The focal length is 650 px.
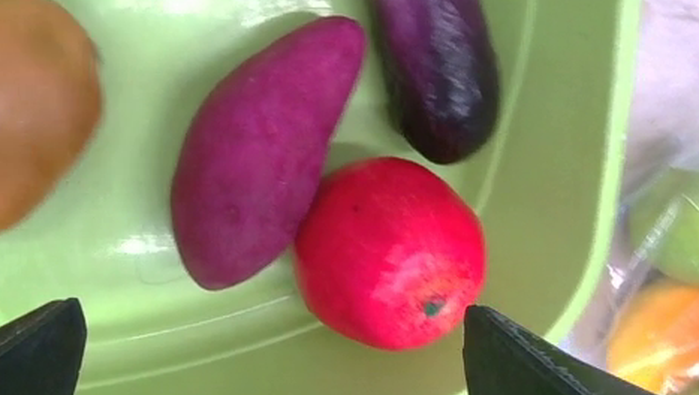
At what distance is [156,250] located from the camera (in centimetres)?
26.9

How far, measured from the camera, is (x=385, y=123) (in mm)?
289

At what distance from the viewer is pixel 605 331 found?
0.385m

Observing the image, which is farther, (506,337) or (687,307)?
(687,307)

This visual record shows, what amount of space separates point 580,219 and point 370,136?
9.3cm

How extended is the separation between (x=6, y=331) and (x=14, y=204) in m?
0.095

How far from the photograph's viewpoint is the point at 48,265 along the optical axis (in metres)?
0.252

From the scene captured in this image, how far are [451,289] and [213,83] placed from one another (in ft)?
0.404

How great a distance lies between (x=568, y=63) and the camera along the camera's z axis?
25.3cm

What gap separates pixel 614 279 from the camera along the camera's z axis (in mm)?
386

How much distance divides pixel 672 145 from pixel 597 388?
32.1 cm

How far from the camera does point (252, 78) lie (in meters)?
0.229

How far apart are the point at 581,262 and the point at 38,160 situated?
8.04 inches

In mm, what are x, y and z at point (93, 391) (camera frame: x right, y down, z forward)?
(-105, 79, 255)

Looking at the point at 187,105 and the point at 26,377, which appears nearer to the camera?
the point at 26,377

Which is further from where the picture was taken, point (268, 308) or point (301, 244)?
point (268, 308)

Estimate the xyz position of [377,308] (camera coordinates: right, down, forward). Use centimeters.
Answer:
(1.0, 4.1, 23.9)

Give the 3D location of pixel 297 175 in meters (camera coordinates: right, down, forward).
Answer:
(-0.020, -0.008, 0.236)

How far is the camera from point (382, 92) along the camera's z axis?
0.284 metres

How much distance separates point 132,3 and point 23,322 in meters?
0.151

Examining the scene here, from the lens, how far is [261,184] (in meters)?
0.228

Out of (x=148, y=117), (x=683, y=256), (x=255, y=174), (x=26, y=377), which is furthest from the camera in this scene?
(x=683, y=256)

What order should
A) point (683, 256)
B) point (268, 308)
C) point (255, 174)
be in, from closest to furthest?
1. point (255, 174)
2. point (268, 308)
3. point (683, 256)
